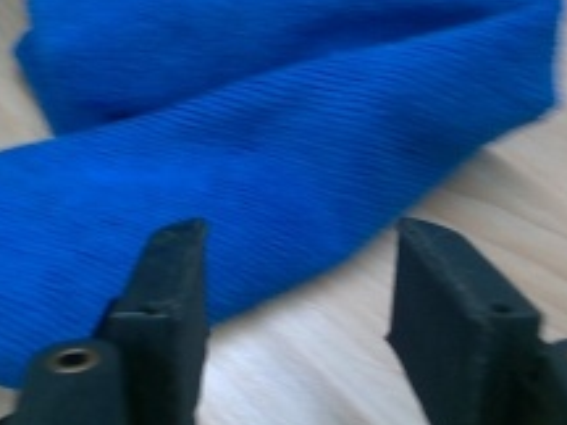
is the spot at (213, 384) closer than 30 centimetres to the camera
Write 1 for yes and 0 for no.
1
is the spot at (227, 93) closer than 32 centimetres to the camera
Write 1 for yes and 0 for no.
1
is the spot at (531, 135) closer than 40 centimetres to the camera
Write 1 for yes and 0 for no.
1
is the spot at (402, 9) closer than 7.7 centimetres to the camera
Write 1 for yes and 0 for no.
0
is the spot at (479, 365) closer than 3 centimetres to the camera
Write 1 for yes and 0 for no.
0
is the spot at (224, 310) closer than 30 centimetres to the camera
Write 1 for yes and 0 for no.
1
